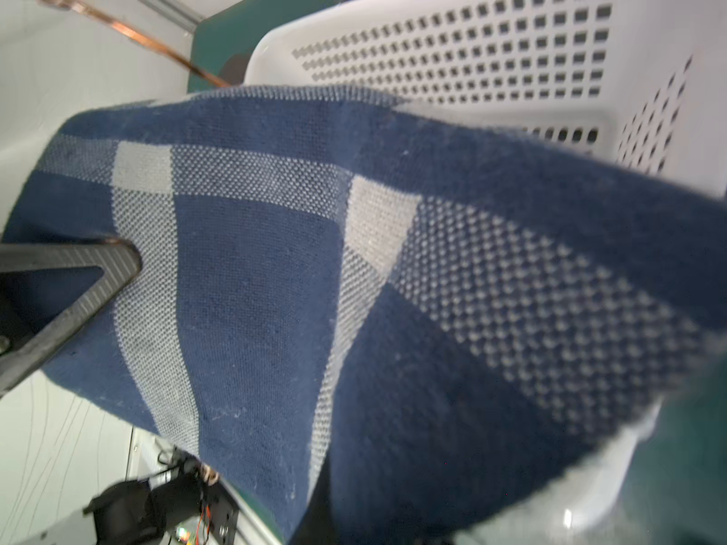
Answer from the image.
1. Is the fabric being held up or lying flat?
The fabric is being held up in the air, in front of the basket.
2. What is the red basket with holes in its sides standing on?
The basket with holes is white, not red, and it is standing on a green surface.
3. Compute the depth of the scarf near 296,283 in camera coordinates.
12.6 cm.
4. What's the camera depth reading for the basket wall near 485,56?
21.9 cm.
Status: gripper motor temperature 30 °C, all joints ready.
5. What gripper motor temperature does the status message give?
The status message gives a gripper motor temperature of 30 °C.
6. What's the distance to the surface at 32,314 from the camera position?
14.0 cm.
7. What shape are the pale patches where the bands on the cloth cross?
They are roughly square or rectangular.
